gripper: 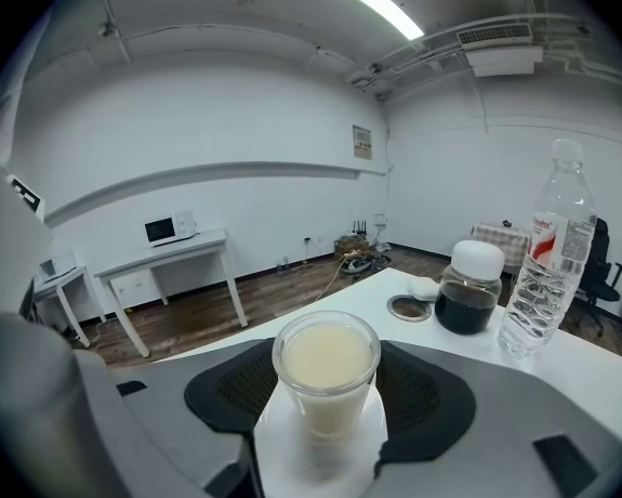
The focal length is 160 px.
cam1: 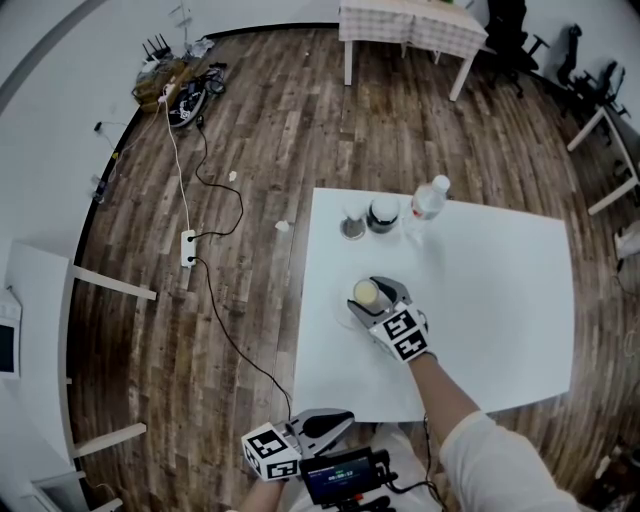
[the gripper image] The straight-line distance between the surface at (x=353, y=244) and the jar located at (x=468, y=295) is 2.5 m.
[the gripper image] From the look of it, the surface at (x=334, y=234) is 2.7 m from the camera.
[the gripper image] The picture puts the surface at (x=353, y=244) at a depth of 2.6 m.
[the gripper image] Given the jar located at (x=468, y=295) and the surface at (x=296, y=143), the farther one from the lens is the surface at (x=296, y=143).
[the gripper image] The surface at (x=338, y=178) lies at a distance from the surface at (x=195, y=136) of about 2.0 m.
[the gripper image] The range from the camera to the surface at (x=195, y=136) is 1.4 m.
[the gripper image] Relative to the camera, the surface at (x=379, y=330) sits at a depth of 0.2 m.
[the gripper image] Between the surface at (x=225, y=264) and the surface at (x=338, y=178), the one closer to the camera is the surface at (x=225, y=264).
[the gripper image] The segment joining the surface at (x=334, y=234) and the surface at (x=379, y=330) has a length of 2.5 m.
